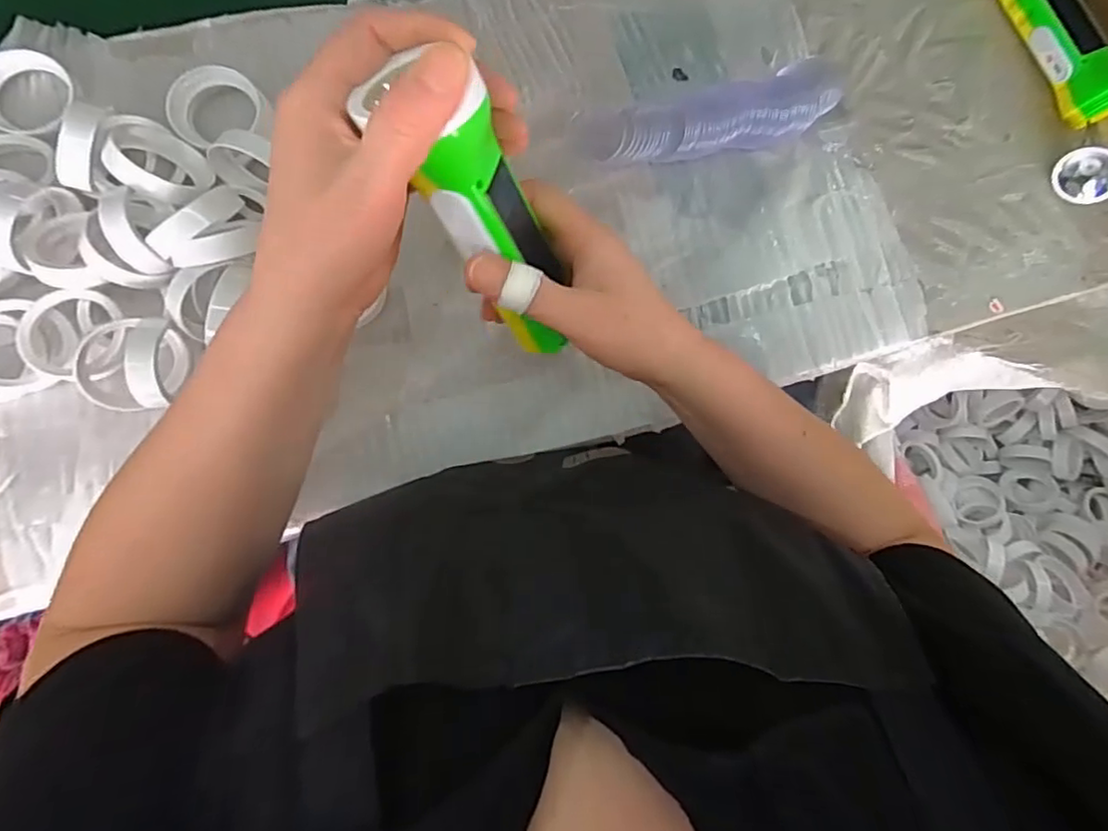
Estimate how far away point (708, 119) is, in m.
0.427
